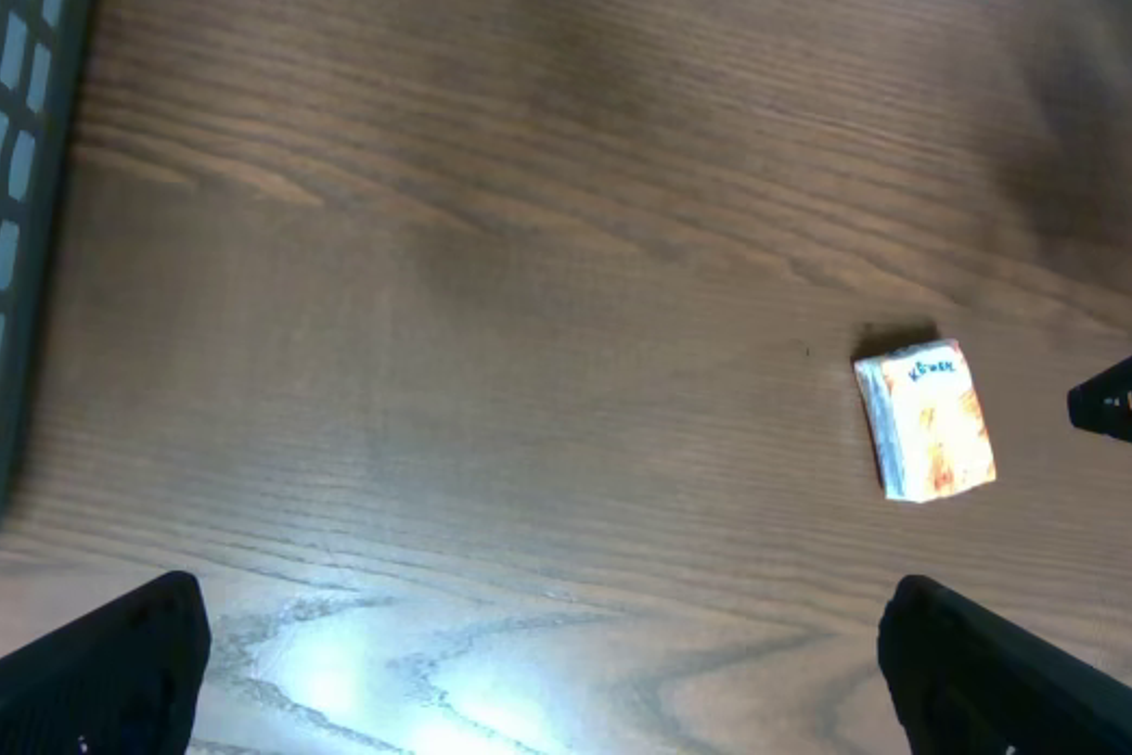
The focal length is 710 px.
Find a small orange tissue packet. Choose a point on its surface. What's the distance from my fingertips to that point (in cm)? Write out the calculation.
Where the fingertips would meet: at (537, 614), depth: about 9.5 cm
Small orange tissue packet: at (935, 454), depth: about 34.7 cm
Forward = object depth - fingertip depth = 34.7 - 9.5 = 25.2 cm
Right of the fingertips: about 19.5 cm
Down from the fingertips: about 1.0 cm
Straight-line distance = sqrt(forward^2 + right^2 + down^2) = sqrt(25.2^2 + 19.5^2 + 1.0^2) = 31.9 cm
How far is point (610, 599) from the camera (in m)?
0.35
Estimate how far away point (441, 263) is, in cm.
34.8
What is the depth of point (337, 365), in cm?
33.8
